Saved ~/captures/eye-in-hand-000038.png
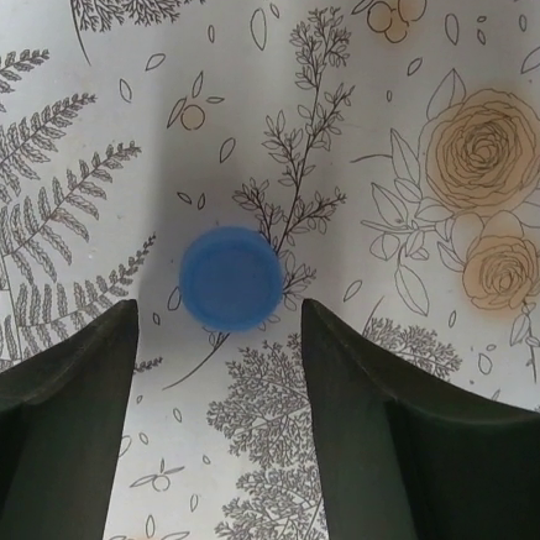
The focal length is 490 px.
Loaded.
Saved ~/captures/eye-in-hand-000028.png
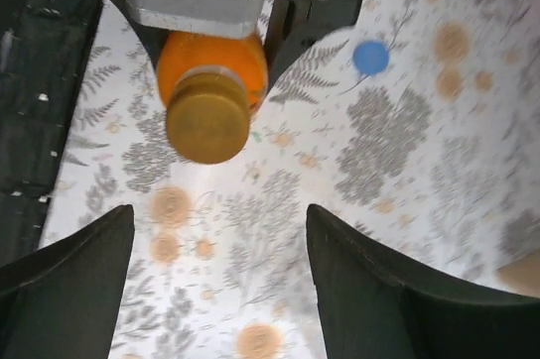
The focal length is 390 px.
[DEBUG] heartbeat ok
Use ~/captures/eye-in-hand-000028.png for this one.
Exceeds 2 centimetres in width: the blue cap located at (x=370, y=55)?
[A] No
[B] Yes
B
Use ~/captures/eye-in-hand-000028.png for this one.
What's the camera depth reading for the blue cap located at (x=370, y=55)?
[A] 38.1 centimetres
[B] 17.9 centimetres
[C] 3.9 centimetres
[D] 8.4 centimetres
A
